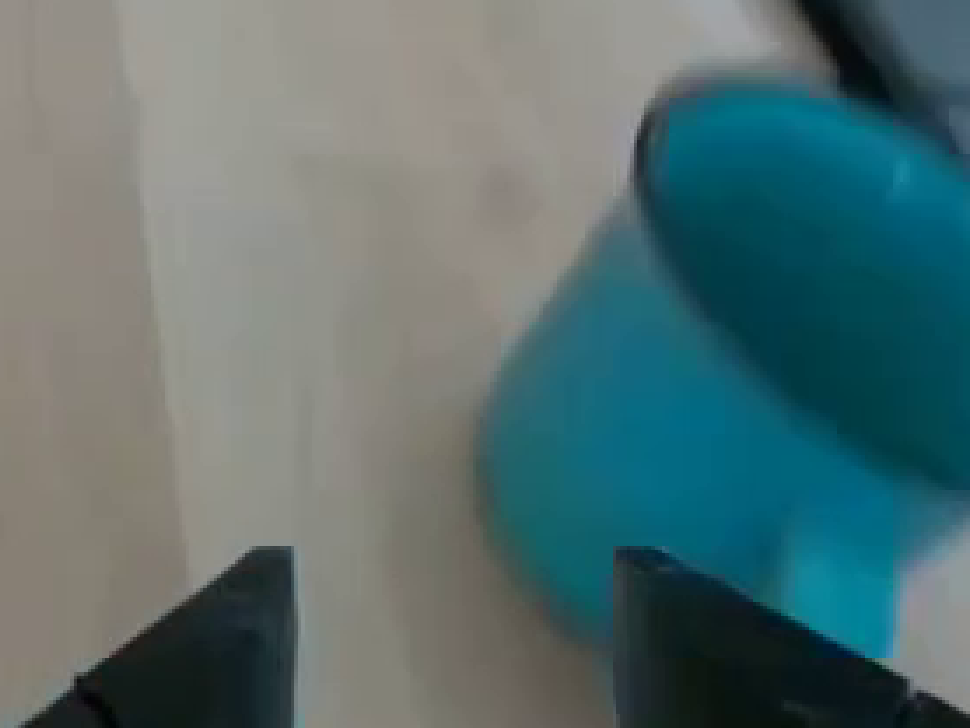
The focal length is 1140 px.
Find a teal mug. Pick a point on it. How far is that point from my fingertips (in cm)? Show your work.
Where the fingertips would meet: pixel (447, 592), depth ≈ 10.9 cm
Teal mug: pixel (747, 362), depth ≈ 19.5 cm
Ahead = object depth - fingertip depth = 19.5 - 10.9 = 8.6 cm
Right of the fingertips ≈ 6.0 cm
Down from the fingertips ≈ -2.5 cm
Total distance = sqrt(ahead^2 + right^2 + down^2) = sqrt(8.6^2 + 6.0^2 + (-2.5)^2) = 10.8 cm
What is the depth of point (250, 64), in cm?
34.7
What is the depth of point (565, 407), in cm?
24.2
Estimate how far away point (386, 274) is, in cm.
31.3
